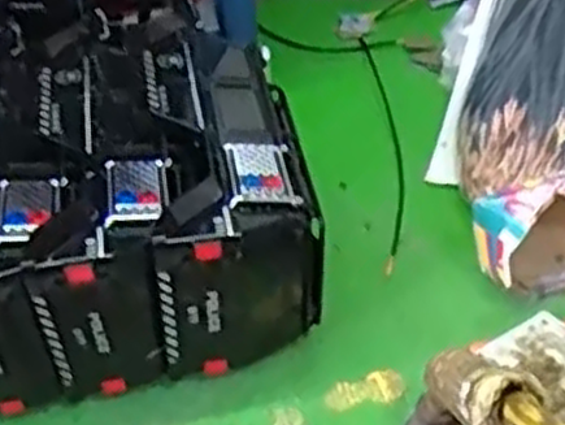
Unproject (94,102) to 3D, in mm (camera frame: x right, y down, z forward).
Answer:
(-109, -63, 566)

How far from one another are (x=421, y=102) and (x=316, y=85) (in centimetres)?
9.2

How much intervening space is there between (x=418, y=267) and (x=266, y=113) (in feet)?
0.456

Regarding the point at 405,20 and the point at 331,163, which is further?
the point at 405,20

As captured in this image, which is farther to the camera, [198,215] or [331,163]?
[331,163]

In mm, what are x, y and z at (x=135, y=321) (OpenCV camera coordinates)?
(-77, 57, 497)

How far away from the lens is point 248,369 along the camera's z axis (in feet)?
1.817

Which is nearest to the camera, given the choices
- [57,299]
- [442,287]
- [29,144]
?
[57,299]

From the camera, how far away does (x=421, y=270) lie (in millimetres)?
609

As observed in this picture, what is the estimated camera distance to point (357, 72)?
792mm

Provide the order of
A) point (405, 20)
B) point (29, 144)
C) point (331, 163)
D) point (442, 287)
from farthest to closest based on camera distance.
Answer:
point (405, 20) > point (331, 163) > point (442, 287) > point (29, 144)

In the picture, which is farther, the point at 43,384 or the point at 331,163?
the point at 331,163

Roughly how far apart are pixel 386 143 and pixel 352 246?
0.373ft

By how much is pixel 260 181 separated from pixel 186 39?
153 millimetres

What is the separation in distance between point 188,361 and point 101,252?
8.9cm

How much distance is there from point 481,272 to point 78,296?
26.0 cm

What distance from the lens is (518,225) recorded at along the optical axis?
554 mm

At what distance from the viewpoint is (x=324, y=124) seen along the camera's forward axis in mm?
738

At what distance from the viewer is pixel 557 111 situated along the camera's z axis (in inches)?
25.57

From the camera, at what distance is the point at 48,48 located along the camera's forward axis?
1.989 ft

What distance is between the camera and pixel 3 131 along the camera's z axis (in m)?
0.547

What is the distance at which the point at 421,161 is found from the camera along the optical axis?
68.9cm

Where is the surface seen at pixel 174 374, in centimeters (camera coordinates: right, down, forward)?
(-6.1, 9.1, 53.4)
